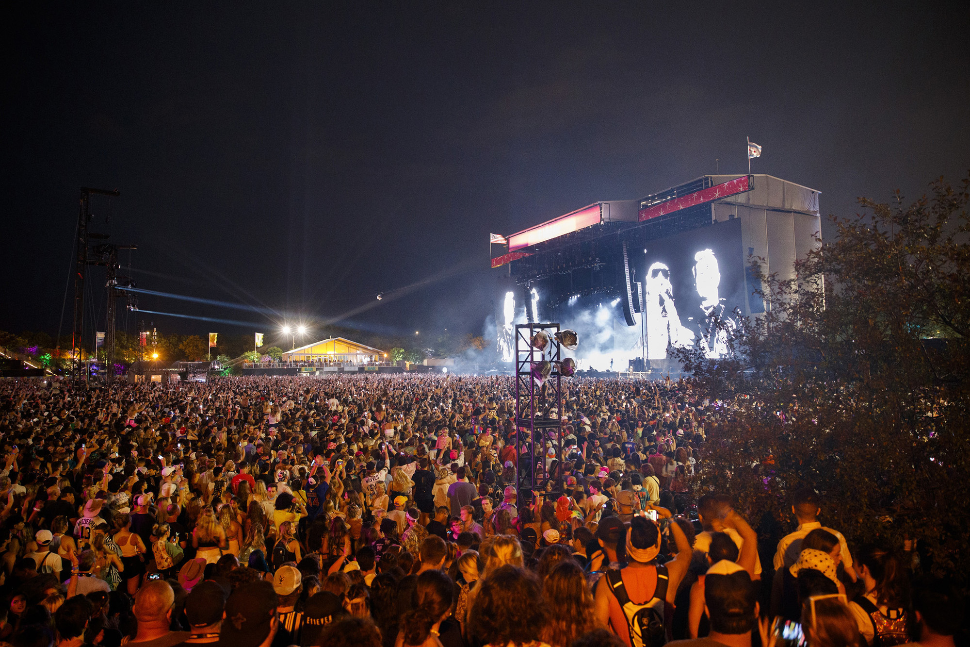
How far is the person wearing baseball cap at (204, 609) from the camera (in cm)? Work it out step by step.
Edges: (206, 580), (203, 646)
Actual size ~ 33.8 cm
Apparent size = sqrt((206 - 203)**2 + (646 - 580)**2) = 66 px
Focal length ~ 550 px
Depth = focal length * actual size / apparent size = 550 * 33.8 / 66 = 281.7 cm
